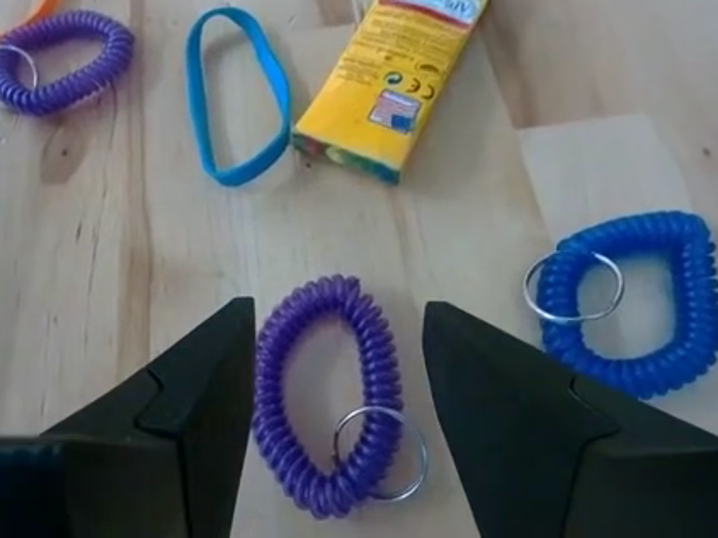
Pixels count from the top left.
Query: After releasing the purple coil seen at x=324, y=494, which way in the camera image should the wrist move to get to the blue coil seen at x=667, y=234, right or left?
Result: right
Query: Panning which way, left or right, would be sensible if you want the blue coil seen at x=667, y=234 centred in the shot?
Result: right
